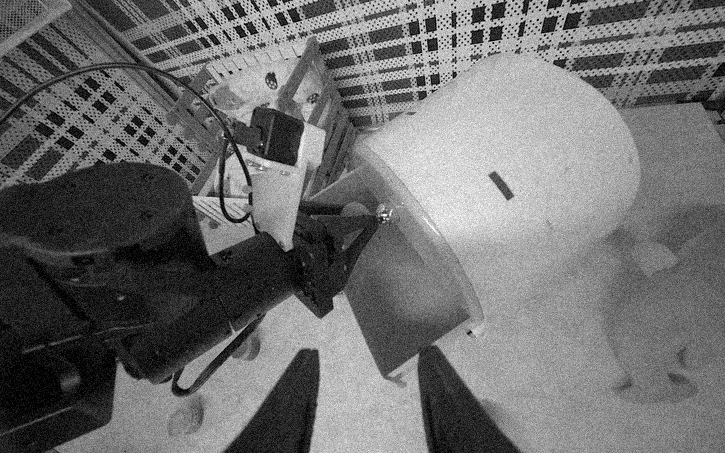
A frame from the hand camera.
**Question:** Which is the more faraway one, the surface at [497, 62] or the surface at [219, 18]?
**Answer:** the surface at [219, 18]

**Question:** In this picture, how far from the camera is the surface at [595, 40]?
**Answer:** 16.4 inches

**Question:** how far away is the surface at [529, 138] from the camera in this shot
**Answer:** 7.7 inches

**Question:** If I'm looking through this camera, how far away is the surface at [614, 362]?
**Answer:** 11.8 inches

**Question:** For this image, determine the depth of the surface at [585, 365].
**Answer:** 12.1 inches

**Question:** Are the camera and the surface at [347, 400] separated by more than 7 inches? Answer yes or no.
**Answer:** yes

